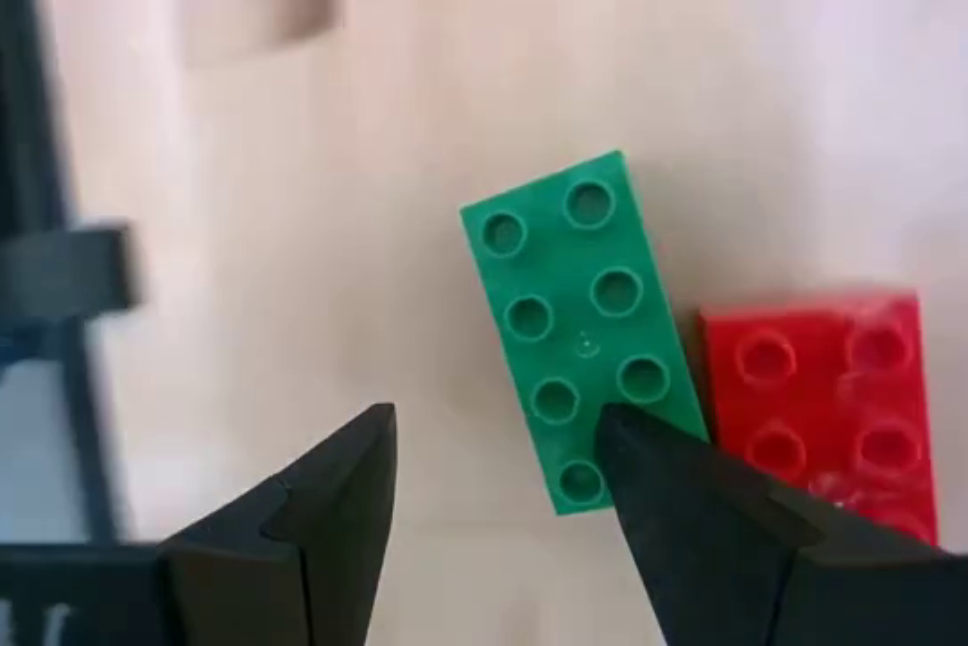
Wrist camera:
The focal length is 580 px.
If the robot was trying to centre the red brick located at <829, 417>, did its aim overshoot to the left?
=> yes
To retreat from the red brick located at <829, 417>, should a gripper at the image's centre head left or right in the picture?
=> left
